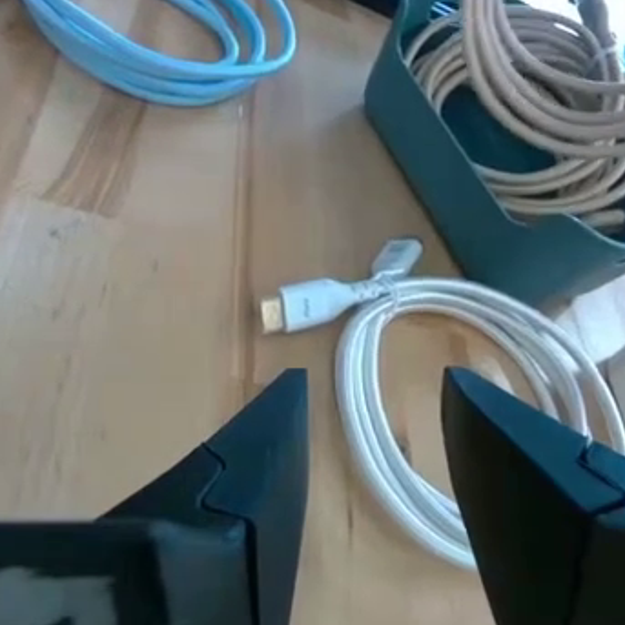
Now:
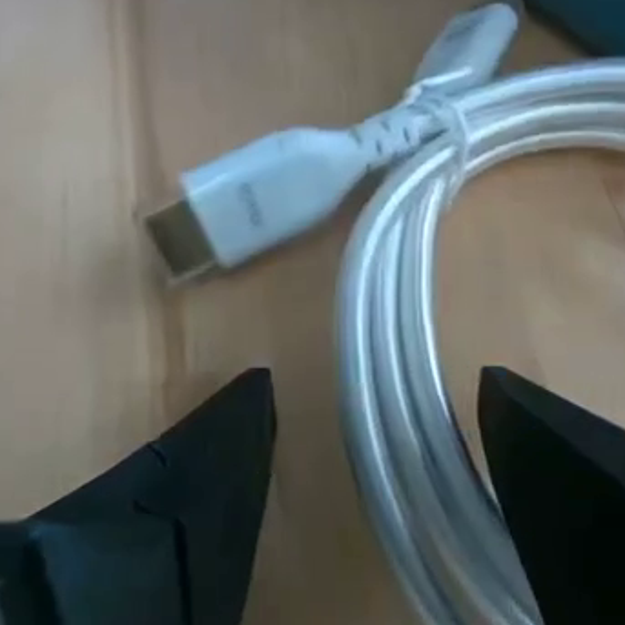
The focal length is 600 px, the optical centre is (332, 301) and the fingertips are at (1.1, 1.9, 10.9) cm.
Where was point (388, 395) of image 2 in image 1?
[361, 409]
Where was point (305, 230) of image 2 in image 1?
[323, 323]
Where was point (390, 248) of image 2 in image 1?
[361, 340]
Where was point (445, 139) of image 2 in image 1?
[389, 297]
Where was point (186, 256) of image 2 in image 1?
[273, 323]
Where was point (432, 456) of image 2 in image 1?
[385, 451]
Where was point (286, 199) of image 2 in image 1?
[320, 308]
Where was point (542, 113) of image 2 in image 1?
[431, 295]
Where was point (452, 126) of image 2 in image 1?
[393, 293]
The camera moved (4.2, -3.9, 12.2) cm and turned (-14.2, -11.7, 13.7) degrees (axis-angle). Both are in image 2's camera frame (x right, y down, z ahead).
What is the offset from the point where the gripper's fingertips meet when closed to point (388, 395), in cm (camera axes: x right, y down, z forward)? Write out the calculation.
Match in image 1: (361, 409)
Lens distortion: small
Without the rotation = (361, 409) rotated by (14.2, 11.7, -13.7) degrees = (493, 236)
Shift in y = 236 - 395 = -159 px
Pixels from centre = 236 - 301 = -65 px
Depth = (focal length * move down - pixels from centre * move ahead) / shift = (600 * (-3.9) - (-65) * 12.2) / (-159) = (-2340 - (-793)) / (-159) = -1547 / (-159) = 9.7 cm
Right of the camera = (x - centre x) * depth / focal length = (388 - 332) * 9.7 / 600 = 0.9 cm
Down from the camera = (y - centre y) * depth / focal length = (395 - 301) * 9.7 / 600 = 1.5 cm
From the fingertips = (right, down, depth) - fingertips = (0.9, 1.5, 9.7) - (1.1, 1.9, 10.9) = (-0.2, -0.4, -1.2) cm
Would closing now pinch that exact spot? yes
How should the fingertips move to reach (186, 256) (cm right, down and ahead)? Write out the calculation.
Match in image 1: (273, 323)
Lens distortion: small
Without the rotation = (273, 323) rotated by (14.2, 11.7, -13.7) degrees = (384, 172)
Shift in x = 384 - 186 = 198 px
Pixels from centre = 384 - 332 = 52 px
Depth = (focal length * move right - pixels from centre * move ahead) / shift = (600 * 4.2 - 52 * 12.2) / 198 = (2520 - 634.4) / 198 = 1885.6 / 198 = 9.5 cm
Right of the camera = (x - centre x) * depth / focal length = (186 - 332) * 9.5 / 600 = -2.3 cm
Down from the camera = (y - centre y) * depth / focal length = (256 - 301) * 9.5 / 600 = -0.7 cm
From the fingertips = (right, down, depth) - fingertips = (-2.3, -0.7, 9.5) - (1.1, 1.9, 10.9) = (-3.4, -2.6, -1.4) cm
Would closing now pinch that exact spot? no
